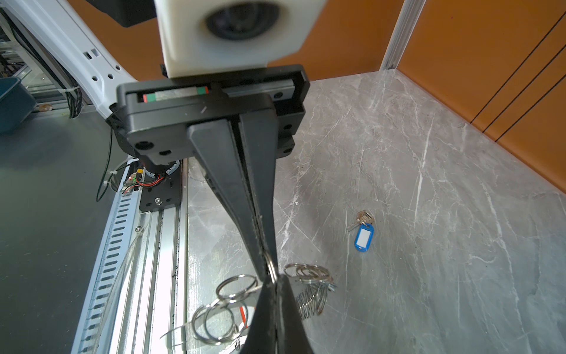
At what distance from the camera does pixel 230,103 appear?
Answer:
9.9 cm.
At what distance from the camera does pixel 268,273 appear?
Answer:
9.9 cm.
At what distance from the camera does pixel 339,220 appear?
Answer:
35.1 cm.
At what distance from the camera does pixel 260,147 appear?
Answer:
10.0 cm.
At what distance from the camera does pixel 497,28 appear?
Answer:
46.3 cm.
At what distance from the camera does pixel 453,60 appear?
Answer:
56.2 cm.
